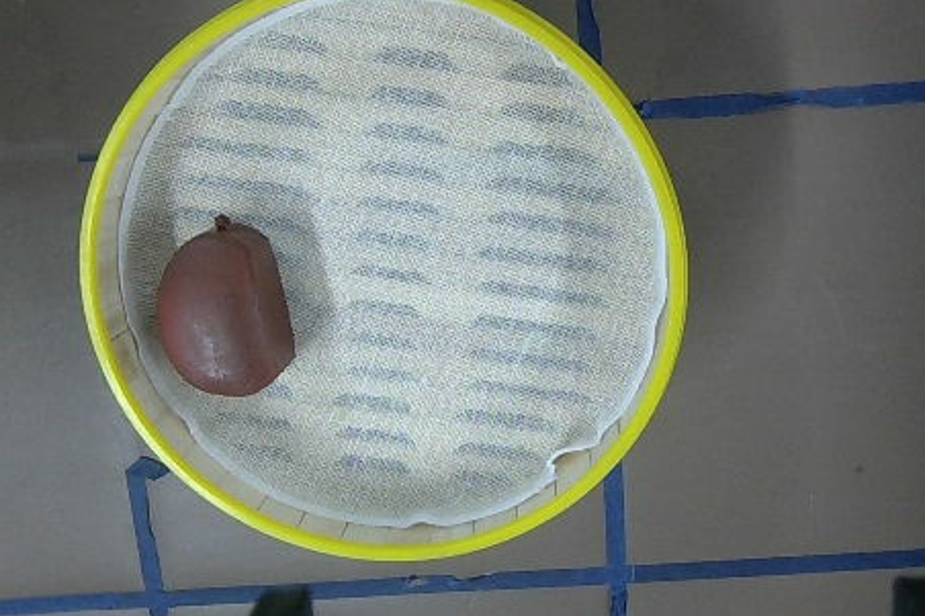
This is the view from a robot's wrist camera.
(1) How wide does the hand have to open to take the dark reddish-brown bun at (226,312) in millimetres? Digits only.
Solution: 46
